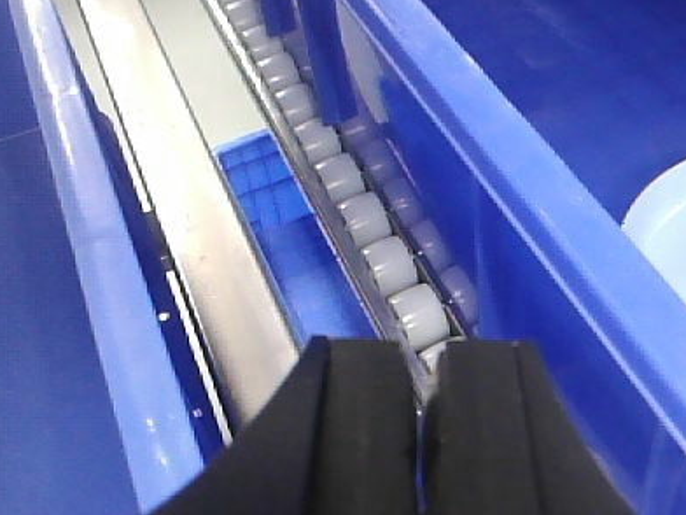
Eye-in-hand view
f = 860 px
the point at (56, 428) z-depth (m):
0.39
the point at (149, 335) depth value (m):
0.21
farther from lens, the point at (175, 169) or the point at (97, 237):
point at (175, 169)
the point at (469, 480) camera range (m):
0.09
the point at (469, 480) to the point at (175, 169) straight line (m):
0.38
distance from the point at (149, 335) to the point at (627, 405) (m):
0.12
